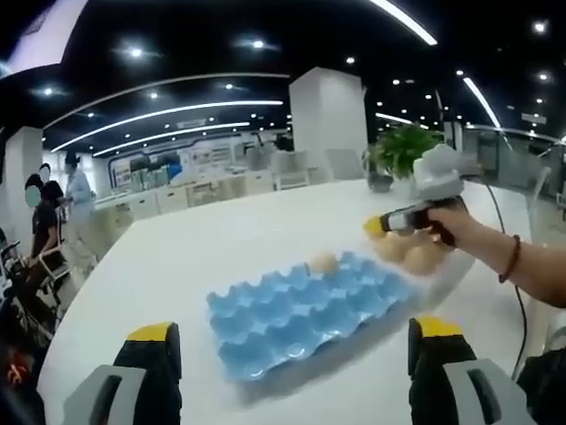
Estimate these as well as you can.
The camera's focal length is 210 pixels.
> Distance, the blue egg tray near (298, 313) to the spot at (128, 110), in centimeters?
529.1 centimeters
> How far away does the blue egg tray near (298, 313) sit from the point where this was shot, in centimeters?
20.0 centimeters
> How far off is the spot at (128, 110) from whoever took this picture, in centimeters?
333.7 centimeters
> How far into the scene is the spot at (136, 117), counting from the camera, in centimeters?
363.4 centimeters
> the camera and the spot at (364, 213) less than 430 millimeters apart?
Nope
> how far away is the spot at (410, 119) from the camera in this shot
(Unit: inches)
164.0 inches
